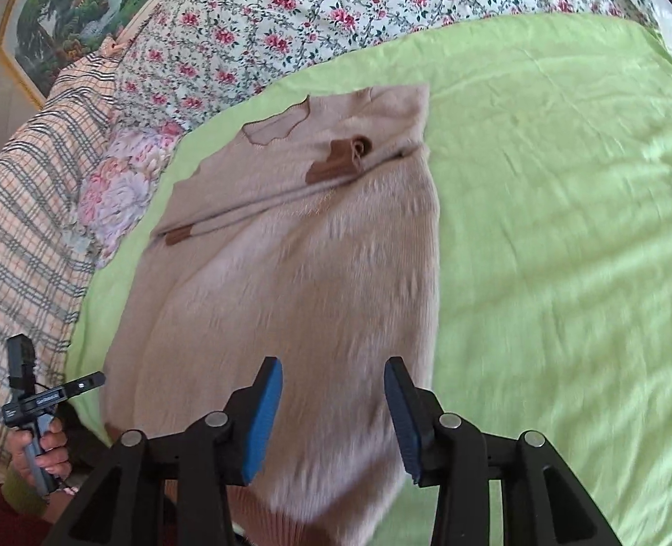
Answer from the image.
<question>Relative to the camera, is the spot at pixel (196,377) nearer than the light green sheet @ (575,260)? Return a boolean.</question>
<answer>false</answer>
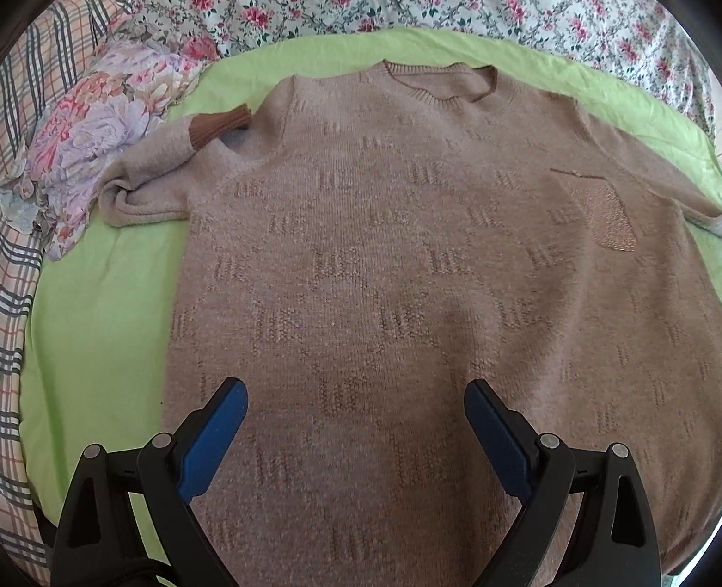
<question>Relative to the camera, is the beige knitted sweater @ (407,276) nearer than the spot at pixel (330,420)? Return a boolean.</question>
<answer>false</answer>
